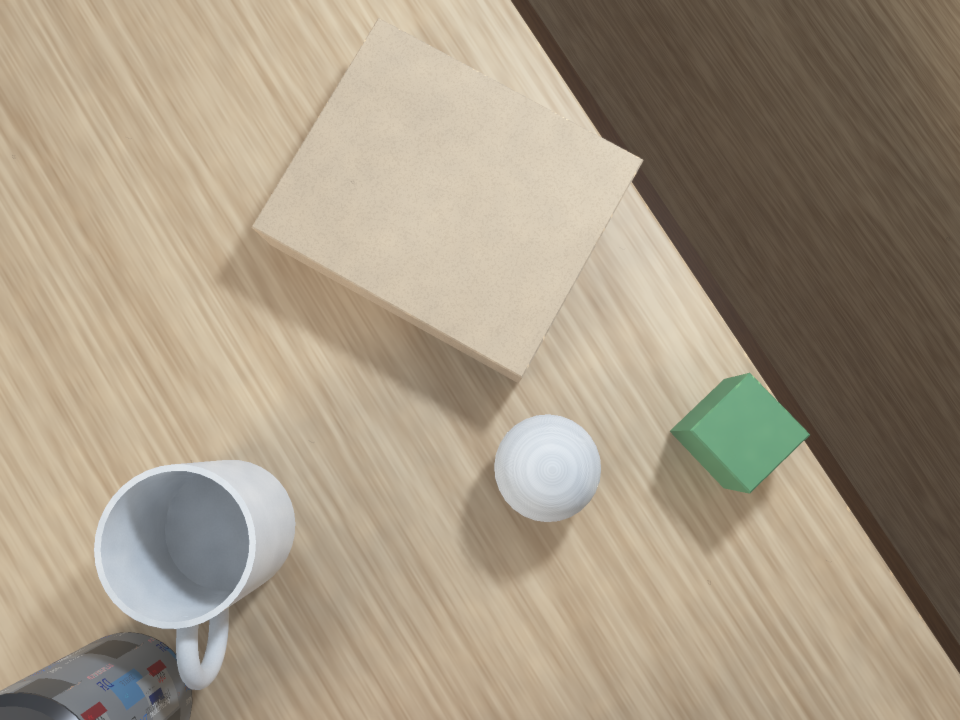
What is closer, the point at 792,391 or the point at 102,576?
the point at 102,576

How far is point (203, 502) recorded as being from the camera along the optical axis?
0.431m

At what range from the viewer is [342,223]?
0.411 meters

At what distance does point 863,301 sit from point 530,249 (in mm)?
576

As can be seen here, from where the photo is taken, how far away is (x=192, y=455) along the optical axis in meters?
0.438

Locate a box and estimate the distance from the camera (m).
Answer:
(447, 199), 0.413 m

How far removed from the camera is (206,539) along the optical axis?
0.429 metres

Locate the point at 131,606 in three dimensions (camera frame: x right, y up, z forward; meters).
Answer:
(-0.162, -0.115, 0.356)

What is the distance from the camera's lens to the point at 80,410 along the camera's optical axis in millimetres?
440

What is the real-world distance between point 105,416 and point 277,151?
7.23 inches

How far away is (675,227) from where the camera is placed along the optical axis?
1.175m

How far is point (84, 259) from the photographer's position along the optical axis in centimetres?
44.9

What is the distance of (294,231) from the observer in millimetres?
411

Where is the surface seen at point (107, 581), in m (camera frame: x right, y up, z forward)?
(-0.173, -0.103, 0.355)

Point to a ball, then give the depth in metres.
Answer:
[547, 468], 0.381 metres

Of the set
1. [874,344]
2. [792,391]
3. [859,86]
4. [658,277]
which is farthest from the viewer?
[792,391]

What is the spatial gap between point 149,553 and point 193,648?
6.8 centimetres

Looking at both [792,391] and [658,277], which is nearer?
[658,277]

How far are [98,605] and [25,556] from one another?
0.165 ft
